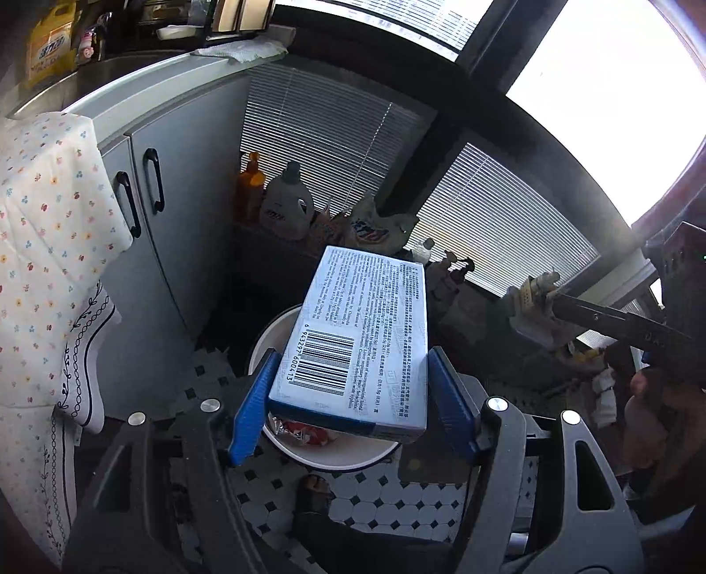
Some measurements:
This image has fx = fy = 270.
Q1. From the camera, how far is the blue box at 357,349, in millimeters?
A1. 115 millimeters

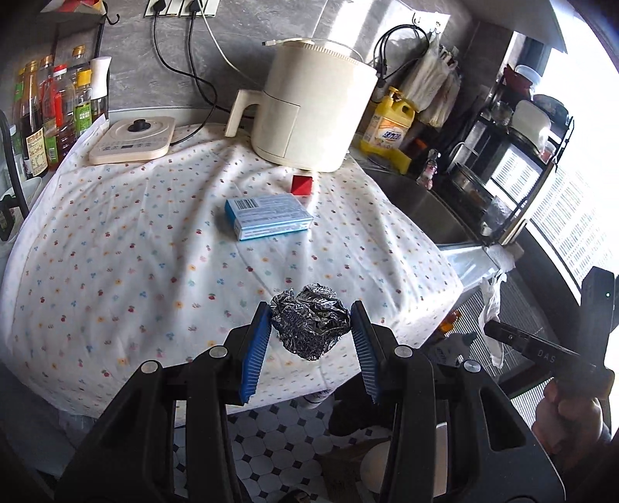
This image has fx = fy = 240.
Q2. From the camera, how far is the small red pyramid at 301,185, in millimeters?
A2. 393 millimeters

